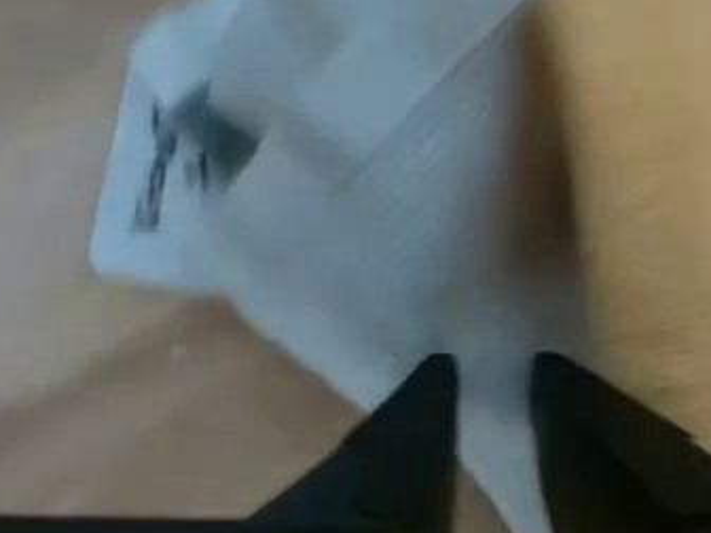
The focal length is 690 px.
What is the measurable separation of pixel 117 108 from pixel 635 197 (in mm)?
113

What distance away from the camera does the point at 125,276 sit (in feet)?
0.501

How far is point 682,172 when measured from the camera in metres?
0.094

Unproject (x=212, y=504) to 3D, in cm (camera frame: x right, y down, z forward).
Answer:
(-3.1, 5.3, 15.4)

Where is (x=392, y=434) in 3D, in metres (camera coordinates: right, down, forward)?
(0.004, 0.018, 0.075)

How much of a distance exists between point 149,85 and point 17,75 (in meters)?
0.026

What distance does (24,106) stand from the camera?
150 mm

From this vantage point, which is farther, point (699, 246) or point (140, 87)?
point (140, 87)

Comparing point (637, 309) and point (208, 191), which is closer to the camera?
point (637, 309)

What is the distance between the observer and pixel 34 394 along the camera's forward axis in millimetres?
146

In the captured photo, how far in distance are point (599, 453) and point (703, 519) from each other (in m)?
0.016

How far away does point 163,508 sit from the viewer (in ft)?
0.497

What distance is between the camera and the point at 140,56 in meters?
0.157

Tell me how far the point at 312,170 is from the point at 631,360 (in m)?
0.057

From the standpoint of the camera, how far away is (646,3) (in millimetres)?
96

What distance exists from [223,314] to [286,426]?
3.0 cm

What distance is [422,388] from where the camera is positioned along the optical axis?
0.089m

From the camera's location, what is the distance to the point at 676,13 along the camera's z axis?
96 millimetres

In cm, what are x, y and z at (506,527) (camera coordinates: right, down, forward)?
(3.9, 6.8, 17.4)

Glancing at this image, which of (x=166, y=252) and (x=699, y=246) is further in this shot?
(x=166, y=252)

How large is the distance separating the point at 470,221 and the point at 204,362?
0.075 m
